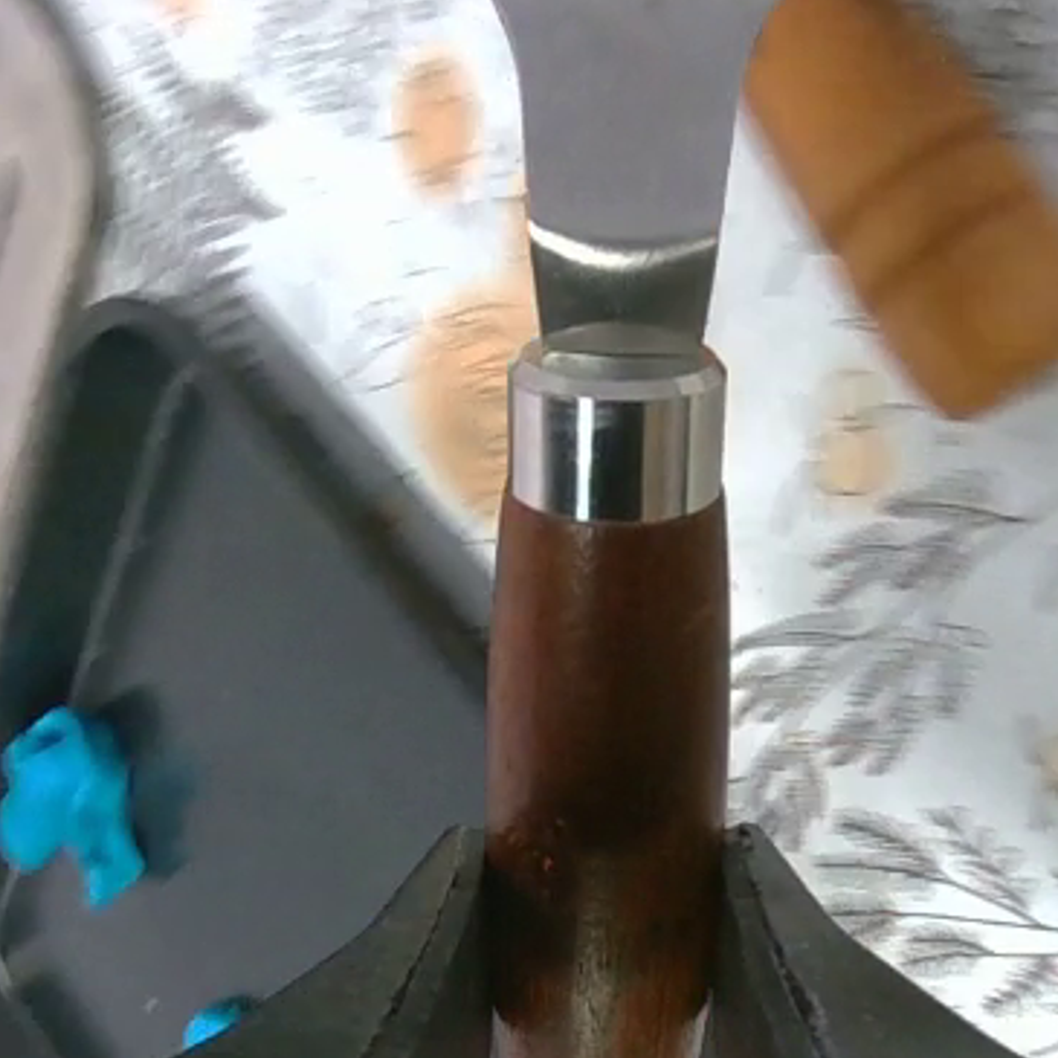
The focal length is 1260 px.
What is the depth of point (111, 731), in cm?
37.5
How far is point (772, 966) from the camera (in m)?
0.10
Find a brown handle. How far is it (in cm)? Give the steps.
Position in the image: (937, 218)
Opposite edges: (825, 240), (995, 129)
Size in pixels = sqrt((995 - 825)^2 + (240 - 129)^2) = 203 px
Actual size ≈ 2.5 cm
Depth = focal length * actual size / size in pixels = 1260 * 2.5 / 203 = 15.5 cm
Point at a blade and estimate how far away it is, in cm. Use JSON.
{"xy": [630, 53], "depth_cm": 10.2}
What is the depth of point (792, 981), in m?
0.10
